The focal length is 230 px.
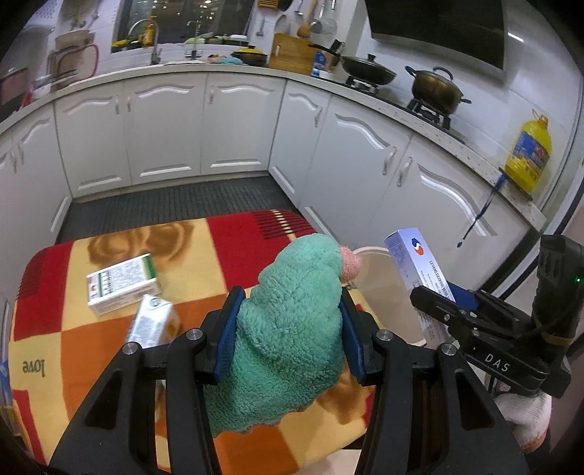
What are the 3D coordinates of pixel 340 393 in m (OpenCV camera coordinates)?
(0.060, 0.178, 0.211)

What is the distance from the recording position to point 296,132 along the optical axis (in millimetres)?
1125

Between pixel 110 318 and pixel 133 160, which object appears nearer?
pixel 110 318

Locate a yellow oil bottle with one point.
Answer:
(529, 154)

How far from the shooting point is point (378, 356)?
6.8 centimetres

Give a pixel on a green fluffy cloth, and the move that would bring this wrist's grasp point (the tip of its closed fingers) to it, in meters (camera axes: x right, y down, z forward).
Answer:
(295,329), offset (0.003, -0.001, -0.051)

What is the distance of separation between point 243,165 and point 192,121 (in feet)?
1.512

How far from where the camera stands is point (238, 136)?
4.104 feet

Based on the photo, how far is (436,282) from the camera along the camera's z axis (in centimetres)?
16.6

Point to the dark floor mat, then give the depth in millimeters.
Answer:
(175,204), 1159 millimeters

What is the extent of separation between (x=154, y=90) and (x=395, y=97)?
1373mm

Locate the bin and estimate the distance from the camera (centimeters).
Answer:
[376,251], 52.7 centimeters

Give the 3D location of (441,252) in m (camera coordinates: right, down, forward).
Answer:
(0.451, 0.040, 0.556)

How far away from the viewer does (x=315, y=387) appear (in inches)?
3.27

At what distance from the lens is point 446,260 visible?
0.540 meters

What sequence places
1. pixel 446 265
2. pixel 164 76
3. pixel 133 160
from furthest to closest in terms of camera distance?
1. pixel 133 160
2. pixel 164 76
3. pixel 446 265

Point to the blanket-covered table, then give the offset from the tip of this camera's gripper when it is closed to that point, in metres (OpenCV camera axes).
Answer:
[226, 238], offset (-0.099, -0.037, 0.222)

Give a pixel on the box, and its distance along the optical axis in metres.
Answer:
(419, 277), 0.160 metres

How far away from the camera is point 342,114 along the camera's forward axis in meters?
0.807

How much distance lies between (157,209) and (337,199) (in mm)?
955

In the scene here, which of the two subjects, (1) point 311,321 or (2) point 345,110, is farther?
(2) point 345,110

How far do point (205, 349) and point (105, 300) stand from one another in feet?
0.752

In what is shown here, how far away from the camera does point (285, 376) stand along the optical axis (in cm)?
8.1
